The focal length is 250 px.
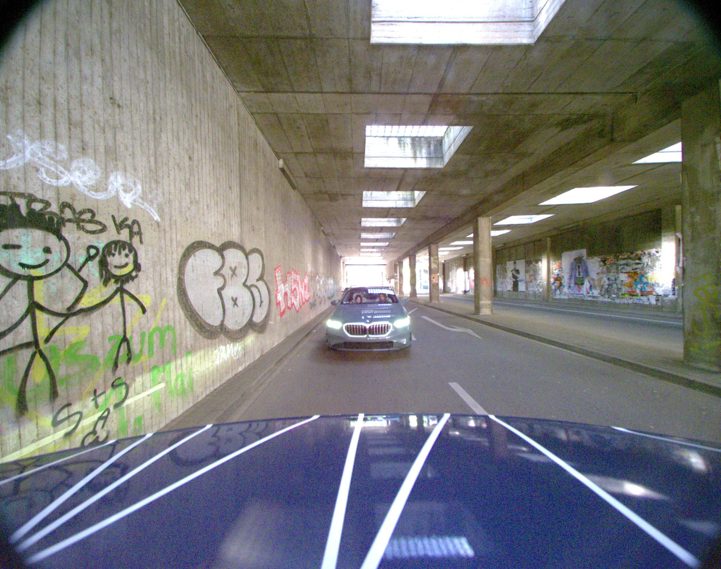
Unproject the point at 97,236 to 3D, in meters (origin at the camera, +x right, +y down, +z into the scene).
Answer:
(-2.17, -0.42, 2.07)

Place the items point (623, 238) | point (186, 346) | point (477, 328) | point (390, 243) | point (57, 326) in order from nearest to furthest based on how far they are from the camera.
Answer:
1. point (57, 326)
2. point (186, 346)
3. point (477, 328)
4. point (623, 238)
5. point (390, 243)

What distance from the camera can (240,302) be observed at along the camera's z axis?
4574 millimetres

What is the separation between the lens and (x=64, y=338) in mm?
1808

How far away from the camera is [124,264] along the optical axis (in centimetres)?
232

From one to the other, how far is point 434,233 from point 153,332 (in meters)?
16.0

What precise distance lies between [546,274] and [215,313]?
68.0 feet

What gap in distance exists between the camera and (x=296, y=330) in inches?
333

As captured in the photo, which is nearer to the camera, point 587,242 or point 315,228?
point 315,228

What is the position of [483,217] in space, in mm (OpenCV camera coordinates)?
(4796, -2771, 10030)

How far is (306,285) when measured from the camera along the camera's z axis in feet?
33.5

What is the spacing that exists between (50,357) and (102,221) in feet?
3.61

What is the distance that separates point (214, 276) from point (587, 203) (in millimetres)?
14588

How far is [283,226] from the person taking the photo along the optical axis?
7195mm

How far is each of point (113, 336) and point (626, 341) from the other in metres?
10.1

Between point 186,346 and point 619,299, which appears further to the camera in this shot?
point 619,299

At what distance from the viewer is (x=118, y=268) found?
7.35 ft

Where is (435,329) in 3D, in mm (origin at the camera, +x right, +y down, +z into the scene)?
(2593, 1505, 8935)

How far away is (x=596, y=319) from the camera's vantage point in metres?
10.4

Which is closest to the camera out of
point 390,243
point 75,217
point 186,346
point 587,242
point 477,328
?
point 75,217

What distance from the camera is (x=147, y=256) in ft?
8.41

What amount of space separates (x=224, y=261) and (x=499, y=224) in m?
15.3

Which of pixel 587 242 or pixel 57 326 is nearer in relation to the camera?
pixel 57 326
